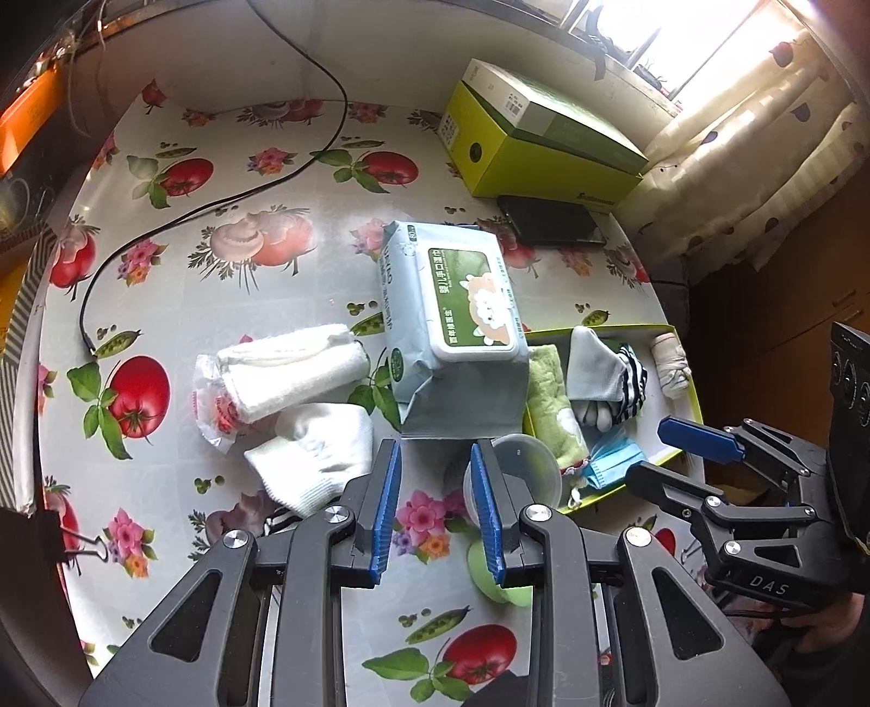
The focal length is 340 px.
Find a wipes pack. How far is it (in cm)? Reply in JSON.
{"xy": [457, 357], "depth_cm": 20.9}
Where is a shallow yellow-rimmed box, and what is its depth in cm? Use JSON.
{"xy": [641, 428], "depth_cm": 32.3}
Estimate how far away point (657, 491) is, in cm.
12.5
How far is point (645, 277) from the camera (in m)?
0.426
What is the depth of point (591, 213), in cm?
44.4
